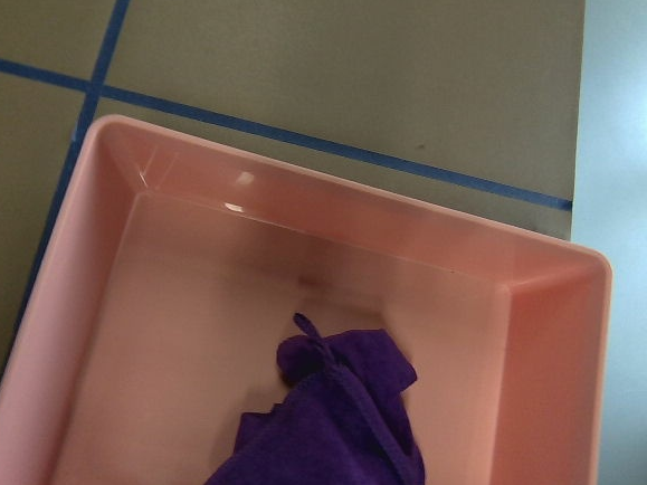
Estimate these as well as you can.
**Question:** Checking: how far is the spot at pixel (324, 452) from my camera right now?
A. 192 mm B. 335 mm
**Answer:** B.

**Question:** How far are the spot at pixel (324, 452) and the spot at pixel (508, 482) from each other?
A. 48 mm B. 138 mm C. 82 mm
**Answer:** B.

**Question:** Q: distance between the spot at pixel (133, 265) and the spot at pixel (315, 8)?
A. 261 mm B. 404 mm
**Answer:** A.

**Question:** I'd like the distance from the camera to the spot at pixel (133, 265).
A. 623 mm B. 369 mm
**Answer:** B.

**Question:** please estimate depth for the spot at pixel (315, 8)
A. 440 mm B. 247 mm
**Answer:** A.

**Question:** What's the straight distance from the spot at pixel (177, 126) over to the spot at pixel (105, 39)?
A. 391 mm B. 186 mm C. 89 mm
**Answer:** C.

